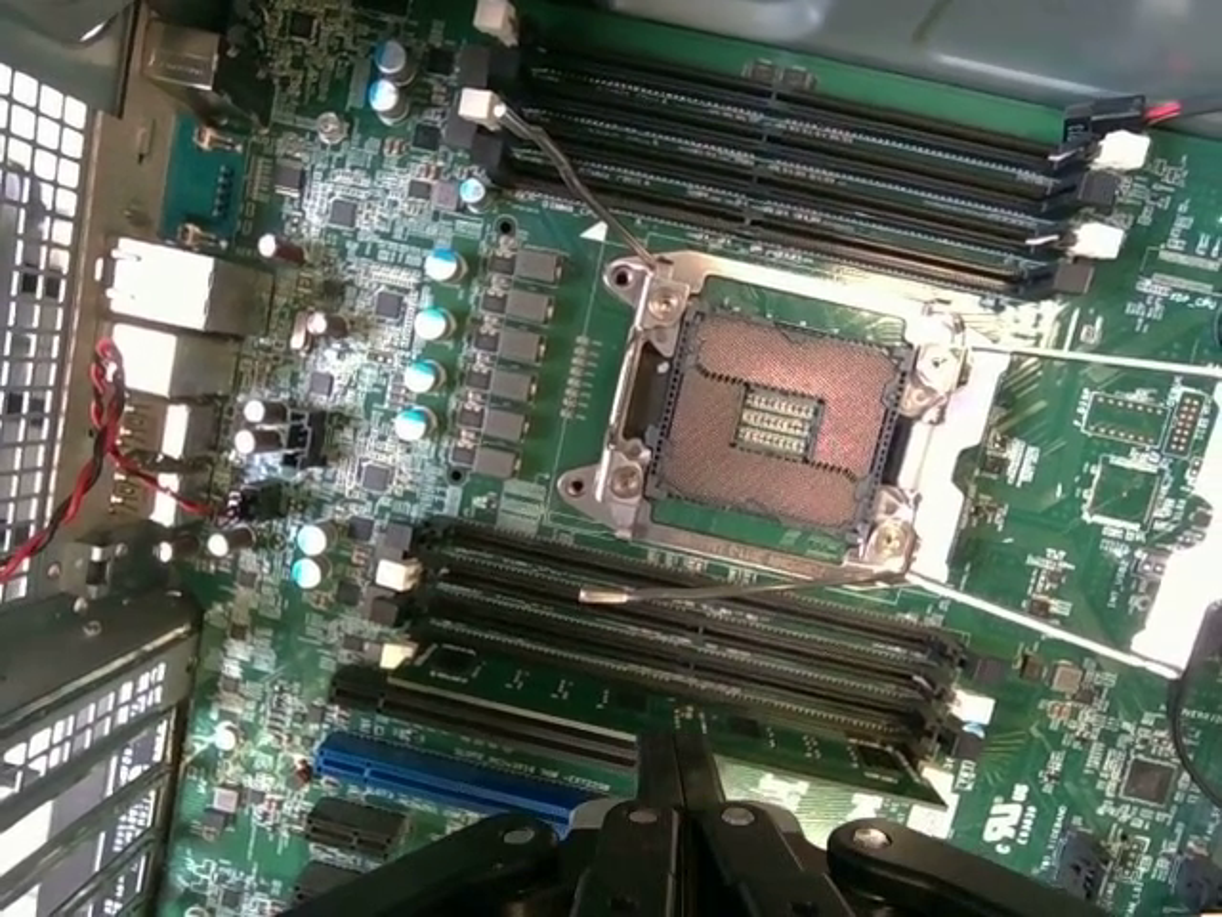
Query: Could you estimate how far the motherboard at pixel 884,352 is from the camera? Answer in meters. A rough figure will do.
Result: Maybe 0.19 m.
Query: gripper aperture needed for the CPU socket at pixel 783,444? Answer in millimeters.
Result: That'd be about 87 mm.
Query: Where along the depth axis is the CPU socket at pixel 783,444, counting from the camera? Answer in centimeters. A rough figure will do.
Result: Looks like 20 cm.
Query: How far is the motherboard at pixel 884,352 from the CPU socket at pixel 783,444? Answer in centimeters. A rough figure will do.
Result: It comes to 3 cm.
